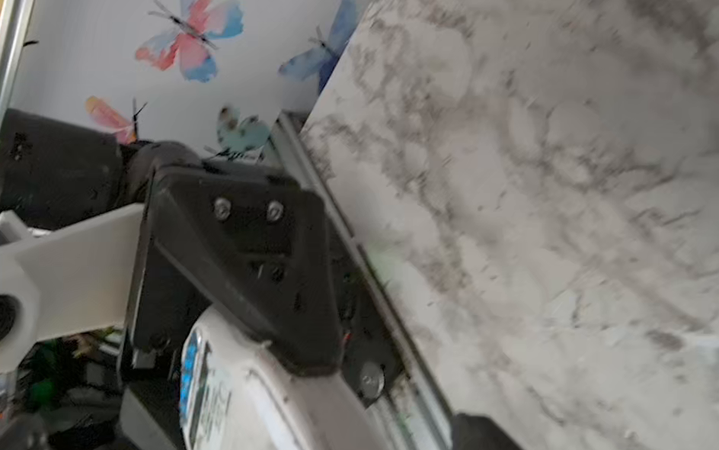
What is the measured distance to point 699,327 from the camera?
34.6cm

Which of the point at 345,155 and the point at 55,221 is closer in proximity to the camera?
the point at 55,221

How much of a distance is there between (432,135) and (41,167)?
15.01 inches

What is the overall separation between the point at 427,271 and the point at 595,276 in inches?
5.67

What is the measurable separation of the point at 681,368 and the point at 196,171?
11.94 inches

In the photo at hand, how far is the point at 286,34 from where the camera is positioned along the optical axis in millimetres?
693

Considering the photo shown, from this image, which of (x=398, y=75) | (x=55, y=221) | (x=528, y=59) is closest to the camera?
(x=55, y=221)

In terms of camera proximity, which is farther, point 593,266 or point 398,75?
point 398,75

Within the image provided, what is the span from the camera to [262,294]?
14.7cm

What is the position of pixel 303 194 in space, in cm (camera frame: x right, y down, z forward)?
(-2.2, -1.1, 19.2)

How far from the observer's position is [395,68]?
57.5cm

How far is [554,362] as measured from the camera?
0.41m

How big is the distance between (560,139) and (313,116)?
35.2 centimetres

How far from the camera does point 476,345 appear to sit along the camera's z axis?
453 mm

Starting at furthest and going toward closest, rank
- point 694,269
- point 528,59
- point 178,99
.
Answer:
point 178,99 → point 528,59 → point 694,269

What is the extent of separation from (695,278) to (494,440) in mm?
297

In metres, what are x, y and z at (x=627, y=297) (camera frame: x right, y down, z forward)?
(0.159, 0.038, 0.375)

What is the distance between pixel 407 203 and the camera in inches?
20.95

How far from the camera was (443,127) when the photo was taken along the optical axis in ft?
1.68

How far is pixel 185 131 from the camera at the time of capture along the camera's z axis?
2.340 ft

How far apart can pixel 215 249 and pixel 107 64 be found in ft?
1.90

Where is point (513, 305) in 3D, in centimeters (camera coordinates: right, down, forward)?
(10.8, 5.2, 43.3)

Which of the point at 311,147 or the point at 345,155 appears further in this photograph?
the point at 311,147
